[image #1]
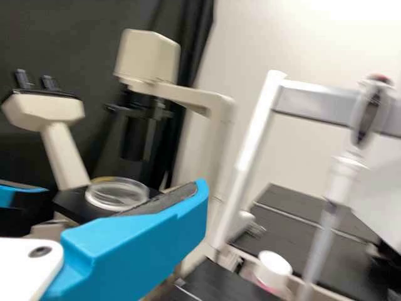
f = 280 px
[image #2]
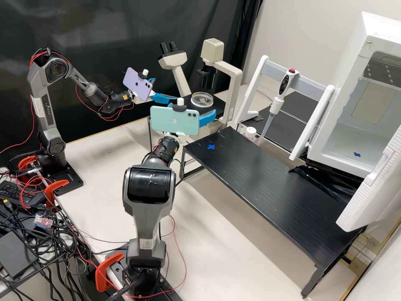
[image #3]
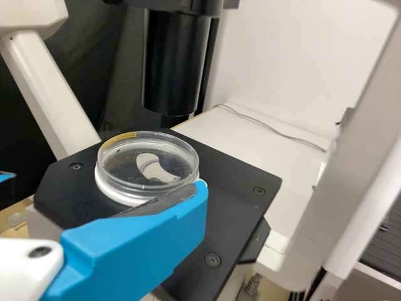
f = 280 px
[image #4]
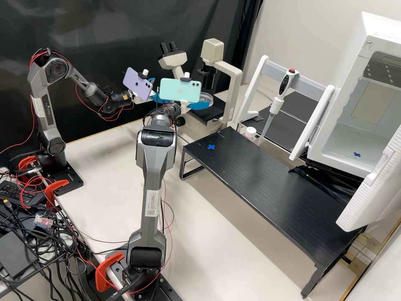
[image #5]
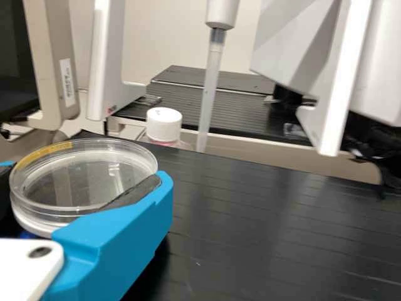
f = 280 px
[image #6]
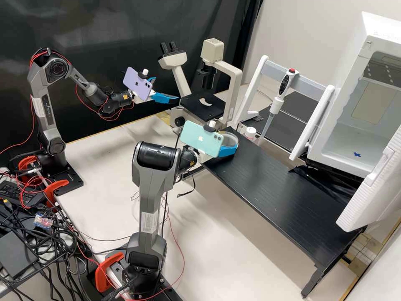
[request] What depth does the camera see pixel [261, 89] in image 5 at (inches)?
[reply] 25.1
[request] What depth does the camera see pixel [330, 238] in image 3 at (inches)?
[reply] 7.4
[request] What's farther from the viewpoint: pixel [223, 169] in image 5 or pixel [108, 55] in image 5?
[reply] pixel [108, 55] in image 5
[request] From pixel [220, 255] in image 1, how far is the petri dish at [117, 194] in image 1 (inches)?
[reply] 7.5
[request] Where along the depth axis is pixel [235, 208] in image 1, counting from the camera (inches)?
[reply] 16.7
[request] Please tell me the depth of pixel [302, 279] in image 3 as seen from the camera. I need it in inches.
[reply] 8.4
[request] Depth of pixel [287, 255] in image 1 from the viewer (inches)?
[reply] 18.3
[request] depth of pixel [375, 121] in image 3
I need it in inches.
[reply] 5.7
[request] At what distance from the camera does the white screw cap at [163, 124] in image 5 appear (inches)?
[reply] 11.9
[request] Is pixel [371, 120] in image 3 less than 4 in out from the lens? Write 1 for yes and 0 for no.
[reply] 0
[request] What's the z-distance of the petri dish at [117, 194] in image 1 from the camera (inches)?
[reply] 17.4
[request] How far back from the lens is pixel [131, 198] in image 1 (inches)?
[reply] 17.4
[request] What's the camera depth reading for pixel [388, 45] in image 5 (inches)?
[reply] 11.6
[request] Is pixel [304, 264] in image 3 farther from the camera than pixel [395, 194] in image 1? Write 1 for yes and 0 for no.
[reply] 0
